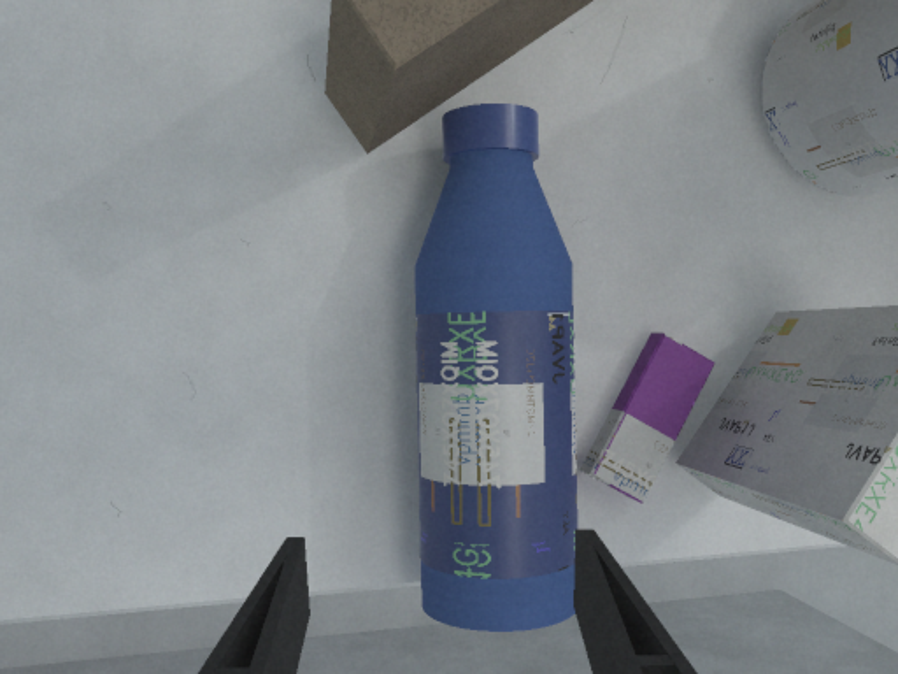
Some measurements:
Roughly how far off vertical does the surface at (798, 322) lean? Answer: Approx. 0 degrees.
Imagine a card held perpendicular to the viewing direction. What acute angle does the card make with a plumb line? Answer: Approx. 80 degrees.
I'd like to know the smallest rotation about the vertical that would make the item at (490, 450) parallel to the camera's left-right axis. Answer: Approx. 89 degrees.
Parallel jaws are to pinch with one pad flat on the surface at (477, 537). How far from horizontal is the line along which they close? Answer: Approx. 63 degrees.
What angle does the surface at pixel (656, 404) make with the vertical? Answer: Approx. 90 degrees.
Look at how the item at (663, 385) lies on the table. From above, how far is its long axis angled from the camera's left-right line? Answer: Approx. 61 degrees.
